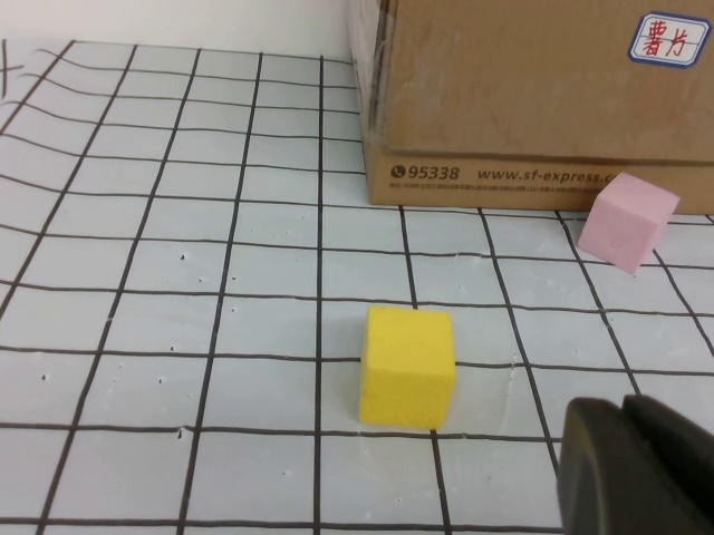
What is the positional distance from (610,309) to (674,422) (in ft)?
0.90

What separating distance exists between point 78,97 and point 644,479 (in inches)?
19.29

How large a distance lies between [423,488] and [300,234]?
171 mm

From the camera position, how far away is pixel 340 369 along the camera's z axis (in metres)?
0.31

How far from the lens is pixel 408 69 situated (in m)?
0.35

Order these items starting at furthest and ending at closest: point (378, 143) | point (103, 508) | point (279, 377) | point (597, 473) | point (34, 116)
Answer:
point (34, 116) > point (378, 143) > point (279, 377) > point (103, 508) > point (597, 473)

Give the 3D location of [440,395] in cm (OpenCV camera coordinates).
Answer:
(3.6, 4.9, 27.8)

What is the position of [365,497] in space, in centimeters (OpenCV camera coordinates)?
(0.5, 8.7, 26.6)

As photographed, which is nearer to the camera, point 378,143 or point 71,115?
point 378,143

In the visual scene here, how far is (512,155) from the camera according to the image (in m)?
0.39

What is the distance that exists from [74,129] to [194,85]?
0.336 ft

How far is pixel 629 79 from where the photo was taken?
35.3 cm

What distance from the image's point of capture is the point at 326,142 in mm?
469

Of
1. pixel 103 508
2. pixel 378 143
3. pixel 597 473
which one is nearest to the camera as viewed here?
pixel 597 473

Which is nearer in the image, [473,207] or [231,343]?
[231,343]

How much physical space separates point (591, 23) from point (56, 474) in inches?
12.37

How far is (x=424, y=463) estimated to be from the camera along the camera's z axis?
10.99 inches

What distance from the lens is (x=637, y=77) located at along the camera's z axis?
1.157ft

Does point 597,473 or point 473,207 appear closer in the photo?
point 597,473

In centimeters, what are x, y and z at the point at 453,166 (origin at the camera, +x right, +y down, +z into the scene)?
(5.8, -6.4, 39.2)

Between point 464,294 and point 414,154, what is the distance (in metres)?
0.09

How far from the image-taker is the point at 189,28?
55.3cm

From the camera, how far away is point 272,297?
1.140ft
